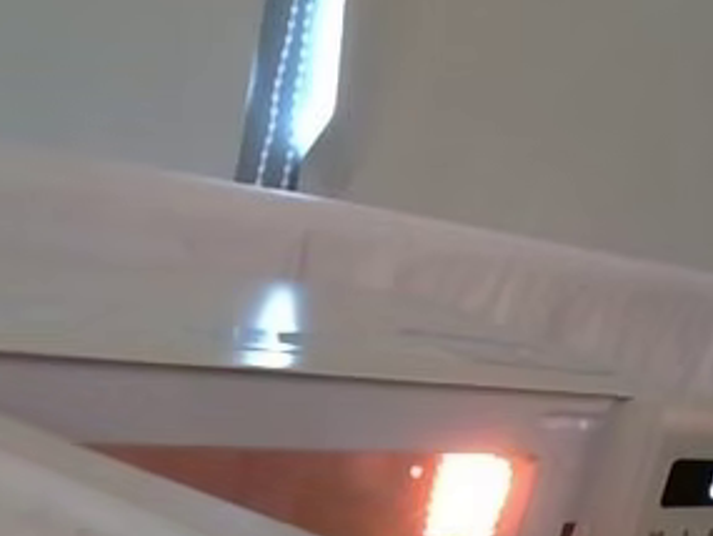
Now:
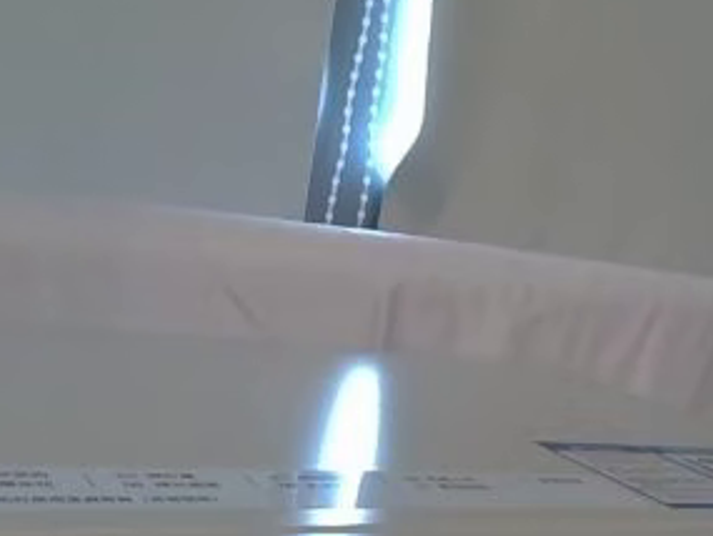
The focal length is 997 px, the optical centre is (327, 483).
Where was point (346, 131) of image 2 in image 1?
[273, 113]
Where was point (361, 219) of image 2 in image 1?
[285, 183]
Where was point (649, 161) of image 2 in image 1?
[521, 147]
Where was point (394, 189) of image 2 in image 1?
[310, 160]
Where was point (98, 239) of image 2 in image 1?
[85, 189]
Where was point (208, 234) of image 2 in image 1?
[167, 189]
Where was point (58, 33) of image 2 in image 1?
[37, 23]
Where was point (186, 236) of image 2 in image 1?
[150, 190]
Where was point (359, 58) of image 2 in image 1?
[285, 55]
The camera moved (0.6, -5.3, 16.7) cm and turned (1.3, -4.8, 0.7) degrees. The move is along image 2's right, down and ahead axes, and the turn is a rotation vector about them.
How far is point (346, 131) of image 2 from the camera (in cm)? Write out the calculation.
In image 1: (273, 113)
Lens distortion: small
Without the rotation = (273, 113) rotated by (-1.3, 4.8, -0.7) degrees = (352, 139)
Disparity in y = 139 - 131 = 8 px, too small to triangulate
Estimated depth: about 73.9 cm
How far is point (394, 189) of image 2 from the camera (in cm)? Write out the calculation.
In image 1: (310, 160)
Lens distortion: small
Without the rotation = (310, 160) rotated by (-1.3, 4.8, -0.7) degrees = (390, 184)
Disparity in y = 184 - 189 = -5 px, too small to triangulate
Estimated depth: about 76.5 cm
